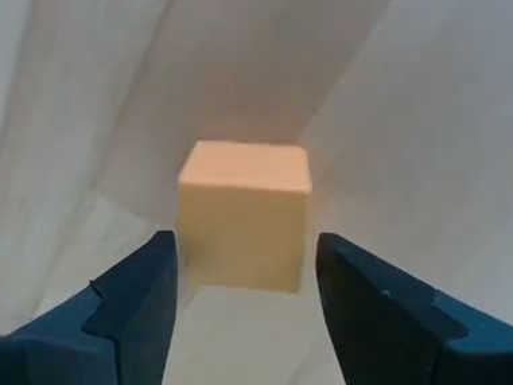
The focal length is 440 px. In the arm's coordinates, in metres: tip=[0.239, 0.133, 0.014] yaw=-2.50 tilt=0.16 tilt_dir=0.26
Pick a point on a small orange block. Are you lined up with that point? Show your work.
Small orange block: pixel (243, 213)
Spot straight below the gripper: (248, 256)
Gap right in the image ≈ -0.002 m
Gap up in the image ≈ 0.014 m
Image right, in the arm's axes = (cos(yaw), sin(yaw)) = (cos(-2.50), sin(-2.50)) = (-0.801, -0.598)
Image up, in the arm's axes = (-sin(yaw), cos(yaw)) = (0.598, -0.801)
Move = gap right × image right + gap up × image up = -0.002 × (-0.801, -0.598) + 0.014 × (0.598, -0.801) = (0.010, -0.010) m
Target = tip + move = (0.239, 0.133) + (0.010, -0.010) = (0.249, 0.123) m
Distance to move = √(0.010² + (-0.010)²) = 0.014 m
Lined up (within 0.02 m)? 0.014 < 0.02, so yes
